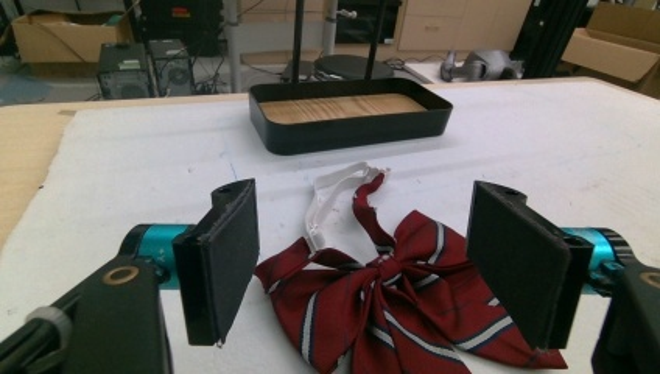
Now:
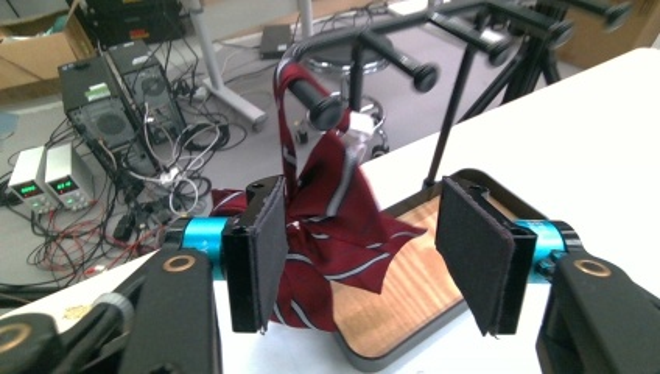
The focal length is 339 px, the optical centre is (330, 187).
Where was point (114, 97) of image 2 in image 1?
[142, 71]
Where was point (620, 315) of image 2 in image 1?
on the gripper
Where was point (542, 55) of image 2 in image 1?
hidden
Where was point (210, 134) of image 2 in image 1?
hidden
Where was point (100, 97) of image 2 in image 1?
[130, 68]
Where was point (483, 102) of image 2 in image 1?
hidden
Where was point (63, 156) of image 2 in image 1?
hidden
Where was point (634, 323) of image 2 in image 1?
on the gripper
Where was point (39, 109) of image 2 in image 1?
[72, 86]
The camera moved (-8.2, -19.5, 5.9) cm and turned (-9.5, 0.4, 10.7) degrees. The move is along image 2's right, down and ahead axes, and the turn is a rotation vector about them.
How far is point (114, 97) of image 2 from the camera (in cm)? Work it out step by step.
In image 1: (142, 71)
Lens distortion: small
Without the rotation = (142, 71) rotated by (9.5, -0.4, -10.7) degrees = (101, 45)
Shift in y = 45 - 97 = -52 px
Pixels from centre = 45 - 187 = -142 px
Depth = (focal length · move down - pixels from centre · move ahead) / shift = (339 · (-19.5) - (-142) · 5.9) / (-52) = (-6610.5 - (-837.8)) / (-52) = -5772.7 / (-52) = 111.0 cm
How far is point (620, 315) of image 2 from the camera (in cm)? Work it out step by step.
In image 1: it moves with the camera, so can't triangulate
Depth ≈ 5.2 cm
